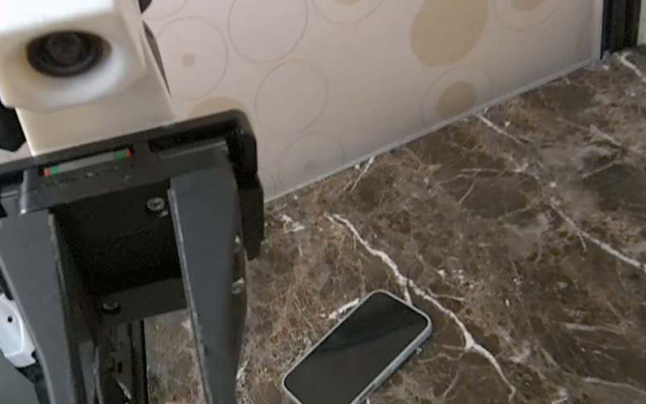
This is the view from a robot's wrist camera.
Need depth of the spot at pixel x=215, y=145 from the camera. [centimetres] Roughly is fine. Digits only. -> 18
Give me the range from the camera to the spot at pixel x=403, y=156. [centimetres] Roughly is fine. Digits only. -> 80
What's the depth to the spot at pixel x=486, y=358? [centimetres] Roughly is fine. Digits only. -> 55
38 centimetres — is the spot at pixel x=393, y=144 closer than that to the camera? True or false? -> false
Which is nearer to us in this shot, the spot at pixel x=436, y=46 or the spot at pixel x=607, y=200? -> spot at pixel x=607, y=200
